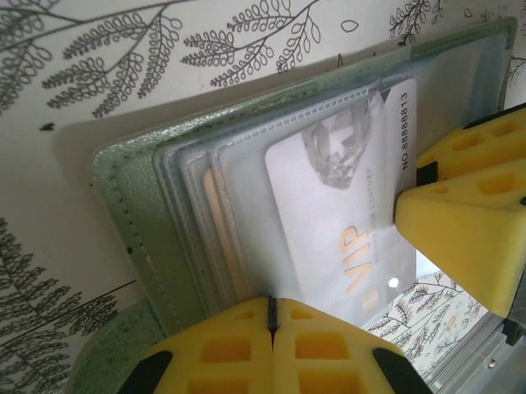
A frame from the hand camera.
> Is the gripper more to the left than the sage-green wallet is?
yes
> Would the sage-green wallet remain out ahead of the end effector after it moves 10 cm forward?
no
